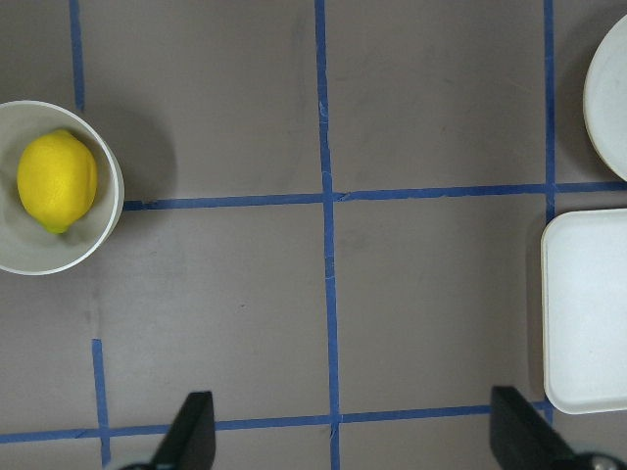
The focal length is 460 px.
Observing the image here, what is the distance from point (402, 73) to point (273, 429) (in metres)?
0.399

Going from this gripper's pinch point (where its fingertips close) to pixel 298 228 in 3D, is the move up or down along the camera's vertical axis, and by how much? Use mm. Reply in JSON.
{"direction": "up", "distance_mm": 64}

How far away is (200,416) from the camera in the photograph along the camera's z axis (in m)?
0.131

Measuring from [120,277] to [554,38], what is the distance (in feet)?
1.686

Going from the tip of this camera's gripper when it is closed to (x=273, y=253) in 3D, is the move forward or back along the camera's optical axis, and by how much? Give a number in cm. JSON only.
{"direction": "forward", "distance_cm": 31.7}

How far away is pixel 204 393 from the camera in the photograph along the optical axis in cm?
14.2

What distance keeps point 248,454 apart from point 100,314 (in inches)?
8.55

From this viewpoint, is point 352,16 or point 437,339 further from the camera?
point 437,339

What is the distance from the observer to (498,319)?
493 mm

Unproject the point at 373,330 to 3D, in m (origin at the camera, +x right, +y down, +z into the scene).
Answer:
(0.062, 0.102, 0.488)

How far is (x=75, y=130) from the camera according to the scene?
1.414 feet

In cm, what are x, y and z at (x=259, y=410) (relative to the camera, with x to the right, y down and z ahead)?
(-6.1, 18.9, 48.9)

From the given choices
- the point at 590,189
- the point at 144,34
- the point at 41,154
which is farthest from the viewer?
the point at 590,189

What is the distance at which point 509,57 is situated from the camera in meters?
0.471

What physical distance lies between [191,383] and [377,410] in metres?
0.202

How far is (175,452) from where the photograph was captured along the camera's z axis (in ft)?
0.367

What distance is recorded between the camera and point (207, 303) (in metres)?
0.478

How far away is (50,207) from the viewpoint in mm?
411

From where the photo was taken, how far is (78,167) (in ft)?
1.369

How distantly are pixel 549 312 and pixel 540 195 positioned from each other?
12.7 cm

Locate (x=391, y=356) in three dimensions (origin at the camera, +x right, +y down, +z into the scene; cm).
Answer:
(8.2, 13.1, 49.1)

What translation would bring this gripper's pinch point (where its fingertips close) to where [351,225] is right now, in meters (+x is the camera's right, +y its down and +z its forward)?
(0.026, -0.067, 0.318)

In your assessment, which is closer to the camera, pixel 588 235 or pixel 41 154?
pixel 41 154

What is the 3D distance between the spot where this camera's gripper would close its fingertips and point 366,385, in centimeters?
35.1

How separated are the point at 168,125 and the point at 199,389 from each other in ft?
0.909

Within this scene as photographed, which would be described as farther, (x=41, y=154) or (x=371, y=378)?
(x=371, y=378)

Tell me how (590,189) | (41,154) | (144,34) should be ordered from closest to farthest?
(41,154), (144,34), (590,189)
